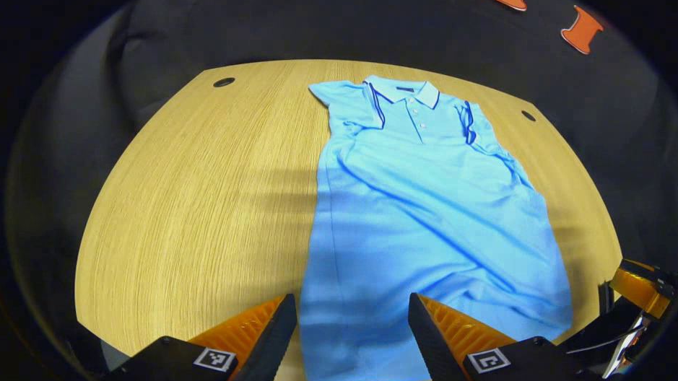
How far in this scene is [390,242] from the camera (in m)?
0.241

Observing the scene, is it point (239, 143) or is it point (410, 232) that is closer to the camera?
point (410, 232)

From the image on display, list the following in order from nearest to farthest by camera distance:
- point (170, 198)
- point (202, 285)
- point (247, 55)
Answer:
point (202, 285), point (170, 198), point (247, 55)

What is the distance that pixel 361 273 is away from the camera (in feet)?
0.717

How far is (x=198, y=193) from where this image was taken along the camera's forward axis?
277 mm

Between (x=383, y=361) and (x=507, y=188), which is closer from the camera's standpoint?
(x=383, y=361)

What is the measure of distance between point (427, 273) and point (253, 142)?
0.319 metres

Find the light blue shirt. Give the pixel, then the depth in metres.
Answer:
(419, 213), 0.257 metres

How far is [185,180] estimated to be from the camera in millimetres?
290

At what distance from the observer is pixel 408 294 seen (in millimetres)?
203

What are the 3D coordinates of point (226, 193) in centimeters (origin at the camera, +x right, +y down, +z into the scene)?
(-14.8, 0.1, 27.9)

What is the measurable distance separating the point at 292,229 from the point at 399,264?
0.412 feet

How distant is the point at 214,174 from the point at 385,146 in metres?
0.251

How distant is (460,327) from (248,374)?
0.106 meters

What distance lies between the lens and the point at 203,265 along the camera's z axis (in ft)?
0.715

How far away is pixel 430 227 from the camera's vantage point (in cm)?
24.9

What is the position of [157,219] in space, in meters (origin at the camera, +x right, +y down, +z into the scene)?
(-0.257, 0.037, 0.249)

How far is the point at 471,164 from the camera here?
326 mm

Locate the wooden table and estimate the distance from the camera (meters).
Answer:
[180, 200], 0.270 meters
